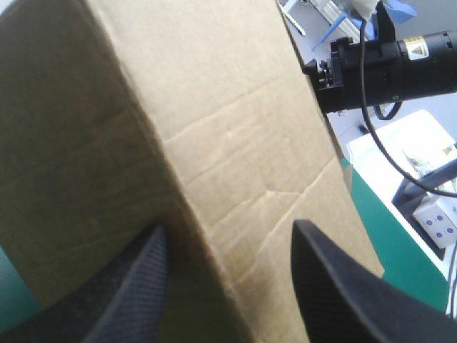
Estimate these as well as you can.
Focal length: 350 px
The approach-axis offset between the TCP and the box at x=168, y=112 is 0.9 cm.
The side-to-side move that centers the gripper on the box at x=168, y=112 is 2.0 cm left.
